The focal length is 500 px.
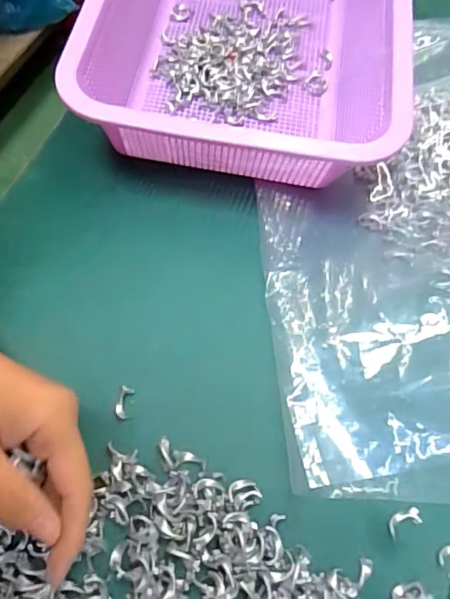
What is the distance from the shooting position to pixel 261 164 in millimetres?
340

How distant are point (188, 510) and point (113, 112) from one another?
0.758 ft

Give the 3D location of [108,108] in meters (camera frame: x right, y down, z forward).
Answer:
(-0.071, -0.118, 0.290)

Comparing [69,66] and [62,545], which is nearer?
[62,545]

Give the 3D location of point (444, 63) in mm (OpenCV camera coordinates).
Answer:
(180, -198, 421)

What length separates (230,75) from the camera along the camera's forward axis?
1.295 feet

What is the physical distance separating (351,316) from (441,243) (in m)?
0.085

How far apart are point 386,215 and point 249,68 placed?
0.163 m

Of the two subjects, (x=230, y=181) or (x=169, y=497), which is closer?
(x=169, y=497)

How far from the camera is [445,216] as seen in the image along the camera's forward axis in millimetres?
369

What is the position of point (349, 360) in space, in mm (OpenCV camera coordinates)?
(69, 32, 299)

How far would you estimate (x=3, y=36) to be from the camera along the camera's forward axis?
1.064m

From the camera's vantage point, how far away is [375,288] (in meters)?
0.355

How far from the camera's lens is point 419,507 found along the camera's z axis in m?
0.300

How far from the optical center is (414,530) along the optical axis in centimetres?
29.8

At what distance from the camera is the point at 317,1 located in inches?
17.68

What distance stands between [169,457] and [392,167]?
10.06 inches

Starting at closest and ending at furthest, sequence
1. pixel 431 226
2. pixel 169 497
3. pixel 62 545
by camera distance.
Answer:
pixel 62 545
pixel 169 497
pixel 431 226

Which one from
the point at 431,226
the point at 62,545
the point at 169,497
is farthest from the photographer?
the point at 431,226

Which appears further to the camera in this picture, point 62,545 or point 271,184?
point 271,184

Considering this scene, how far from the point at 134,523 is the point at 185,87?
314 millimetres

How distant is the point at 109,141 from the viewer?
35.1 centimetres

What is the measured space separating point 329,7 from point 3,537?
0.488 metres
